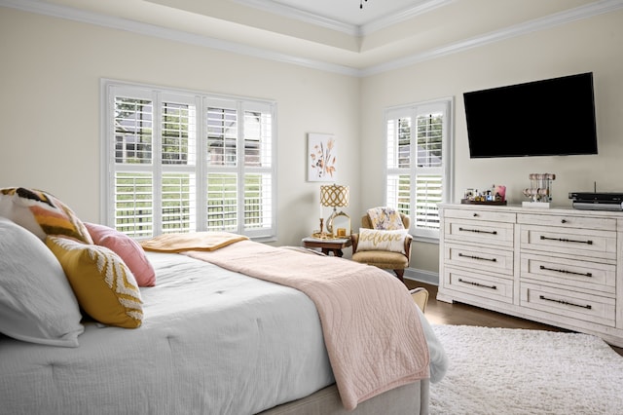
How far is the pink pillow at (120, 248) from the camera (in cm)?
209.2
